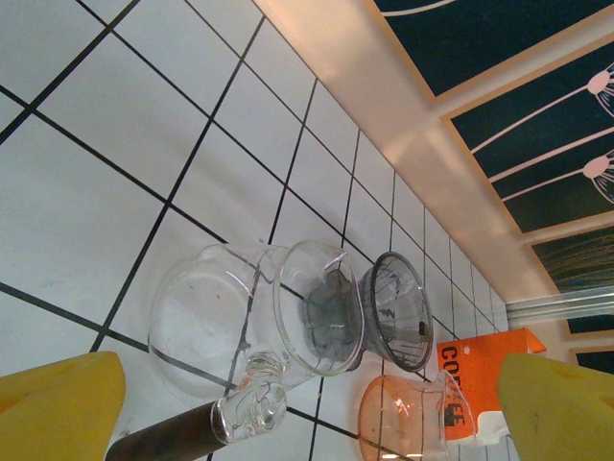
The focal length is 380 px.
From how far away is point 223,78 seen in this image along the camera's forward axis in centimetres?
36.6

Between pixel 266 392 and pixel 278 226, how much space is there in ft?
0.701

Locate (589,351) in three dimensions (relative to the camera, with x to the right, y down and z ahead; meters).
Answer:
(0.591, 0.246, 0.780)

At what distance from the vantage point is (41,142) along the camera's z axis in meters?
0.227

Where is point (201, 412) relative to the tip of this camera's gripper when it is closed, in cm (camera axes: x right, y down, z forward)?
(-4.8, 4.7, 7.7)

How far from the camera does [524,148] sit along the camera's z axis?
0.547 meters

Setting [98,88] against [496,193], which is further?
[496,193]

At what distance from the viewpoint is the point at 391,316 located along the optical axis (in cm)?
38.0

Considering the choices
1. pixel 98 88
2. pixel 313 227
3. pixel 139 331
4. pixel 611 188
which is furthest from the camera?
pixel 611 188

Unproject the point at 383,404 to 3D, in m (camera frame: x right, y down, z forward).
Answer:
(0.084, 0.185, 0.405)

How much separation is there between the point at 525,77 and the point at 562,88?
0.051m

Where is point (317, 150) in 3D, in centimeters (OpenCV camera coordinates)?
(1.4, -9.9, 45.5)

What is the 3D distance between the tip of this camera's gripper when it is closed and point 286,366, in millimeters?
107

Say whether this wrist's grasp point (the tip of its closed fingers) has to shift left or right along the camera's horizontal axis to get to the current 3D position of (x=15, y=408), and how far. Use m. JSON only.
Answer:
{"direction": "left", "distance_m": 0.052}

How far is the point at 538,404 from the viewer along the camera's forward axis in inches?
3.09

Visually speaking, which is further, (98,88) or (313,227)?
(313,227)

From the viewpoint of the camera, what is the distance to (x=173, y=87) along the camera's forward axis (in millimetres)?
316

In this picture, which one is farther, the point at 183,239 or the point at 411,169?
the point at 411,169

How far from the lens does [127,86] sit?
0.283 m

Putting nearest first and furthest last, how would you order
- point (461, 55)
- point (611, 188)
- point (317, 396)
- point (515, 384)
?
point (515, 384) → point (317, 396) → point (461, 55) → point (611, 188)

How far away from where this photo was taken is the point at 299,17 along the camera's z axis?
45.1 centimetres

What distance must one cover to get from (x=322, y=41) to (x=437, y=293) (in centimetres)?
40.8

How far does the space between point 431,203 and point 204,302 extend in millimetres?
499

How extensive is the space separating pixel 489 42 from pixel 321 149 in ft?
0.756

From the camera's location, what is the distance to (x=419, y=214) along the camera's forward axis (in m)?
0.642

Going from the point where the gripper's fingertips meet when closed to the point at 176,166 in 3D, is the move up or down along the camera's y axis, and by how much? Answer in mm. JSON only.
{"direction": "up", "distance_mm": 86}

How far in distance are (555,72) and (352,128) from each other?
0.255m
